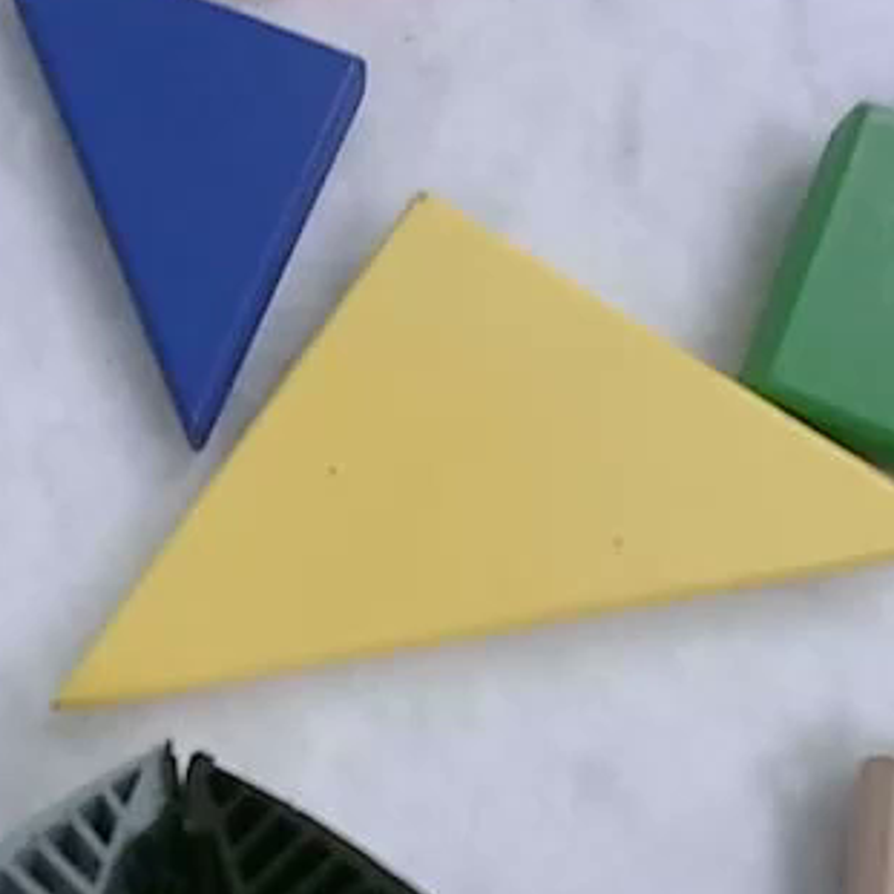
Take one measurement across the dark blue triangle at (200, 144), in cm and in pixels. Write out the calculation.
Real size ≈ 3.1 cm
Opposite edges: (91, 188), (364, 80)
Size in the image = √((364 - 91)² + (188 - 80)²) = 294 px
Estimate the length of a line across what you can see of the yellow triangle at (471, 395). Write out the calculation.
Real size ≈ 4.6 cm
Opposite edges: (435, 199), (515, 631)
Size in the image = √((515 - 435)² + (631 - 199)²) = 439 px
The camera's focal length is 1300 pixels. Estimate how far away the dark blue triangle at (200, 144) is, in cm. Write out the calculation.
Distance = focal length · real size / size in the image = 1300 · 3.1 / 294 = 13.7 cm
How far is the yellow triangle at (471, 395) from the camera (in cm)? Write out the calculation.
Distance = focal length · real size / size in the image = 1300 · 4.6 / 439 = 13.6 cm
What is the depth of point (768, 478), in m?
0.131
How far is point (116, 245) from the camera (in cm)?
13.8
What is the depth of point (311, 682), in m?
0.137
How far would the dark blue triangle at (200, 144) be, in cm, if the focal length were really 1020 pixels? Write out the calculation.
Distance = focal length · real size / size in the image = 1020 · 3.1 / 294 = 10.8 cm
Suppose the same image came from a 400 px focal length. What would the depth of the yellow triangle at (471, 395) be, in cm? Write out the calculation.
Distance = focal length · real size / size in the image = 400 · 4.6 / 439 = 4.2 cm
